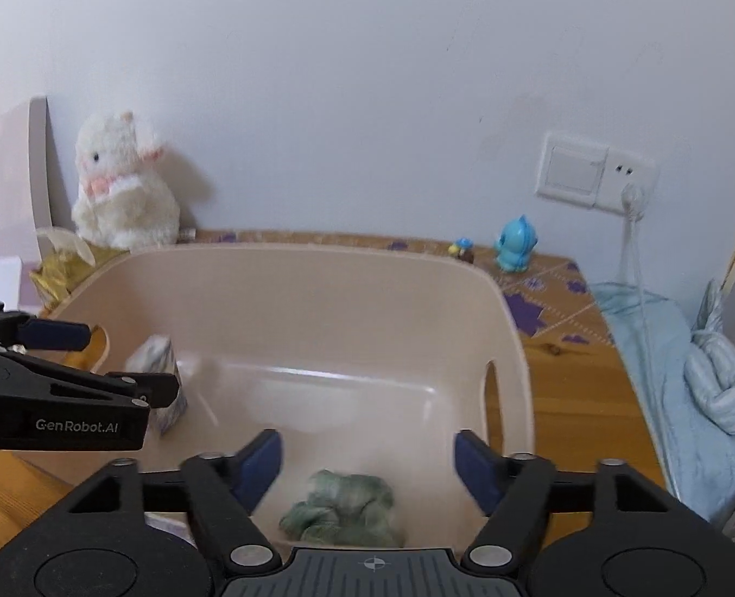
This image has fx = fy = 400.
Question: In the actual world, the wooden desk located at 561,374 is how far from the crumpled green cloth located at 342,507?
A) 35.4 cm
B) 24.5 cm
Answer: B

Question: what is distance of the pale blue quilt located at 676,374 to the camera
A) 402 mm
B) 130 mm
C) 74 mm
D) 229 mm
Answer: A

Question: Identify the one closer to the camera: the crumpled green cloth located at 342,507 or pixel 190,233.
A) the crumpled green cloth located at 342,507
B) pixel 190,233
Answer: A

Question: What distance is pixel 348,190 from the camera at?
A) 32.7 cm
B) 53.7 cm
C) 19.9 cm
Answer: B

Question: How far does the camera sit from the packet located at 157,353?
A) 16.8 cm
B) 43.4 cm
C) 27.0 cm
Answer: C

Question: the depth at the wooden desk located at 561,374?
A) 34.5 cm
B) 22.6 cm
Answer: A

